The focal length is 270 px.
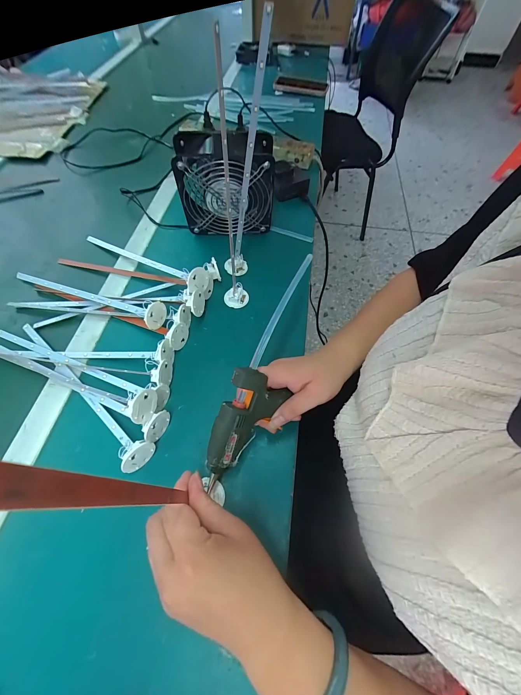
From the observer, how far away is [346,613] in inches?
13.49

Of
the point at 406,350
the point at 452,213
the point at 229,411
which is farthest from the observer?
the point at 452,213

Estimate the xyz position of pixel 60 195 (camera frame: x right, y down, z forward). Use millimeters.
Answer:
(-410, -312, 559)

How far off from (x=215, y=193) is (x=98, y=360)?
0.987 ft

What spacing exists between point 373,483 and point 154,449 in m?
0.23

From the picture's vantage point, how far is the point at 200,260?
475 millimetres

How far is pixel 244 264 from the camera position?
0.47m

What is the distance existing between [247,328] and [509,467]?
0.33m

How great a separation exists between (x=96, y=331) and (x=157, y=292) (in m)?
0.10

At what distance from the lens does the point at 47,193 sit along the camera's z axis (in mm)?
558

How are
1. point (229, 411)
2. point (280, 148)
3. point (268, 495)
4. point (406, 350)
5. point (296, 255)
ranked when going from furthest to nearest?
point (280, 148), point (296, 255), point (268, 495), point (229, 411), point (406, 350)

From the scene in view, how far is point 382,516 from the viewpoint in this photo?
7.90 inches

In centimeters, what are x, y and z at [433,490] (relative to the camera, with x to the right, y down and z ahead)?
(11.4, 9.4, 17.9)

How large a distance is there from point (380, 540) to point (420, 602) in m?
0.04

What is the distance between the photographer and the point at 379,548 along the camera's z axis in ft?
0.65

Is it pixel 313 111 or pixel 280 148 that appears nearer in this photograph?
pixel 280 148

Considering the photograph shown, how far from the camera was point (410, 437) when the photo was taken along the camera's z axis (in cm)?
20.5

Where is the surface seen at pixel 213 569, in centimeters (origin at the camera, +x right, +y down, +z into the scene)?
(-3.1, 14.6, 18.0)

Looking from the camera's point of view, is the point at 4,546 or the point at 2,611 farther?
the point at 4,546

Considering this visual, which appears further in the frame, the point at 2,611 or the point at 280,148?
the point at 280,148

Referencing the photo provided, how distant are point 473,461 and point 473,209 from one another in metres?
2.12

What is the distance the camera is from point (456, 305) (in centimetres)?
21.0

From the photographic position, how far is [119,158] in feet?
2.17
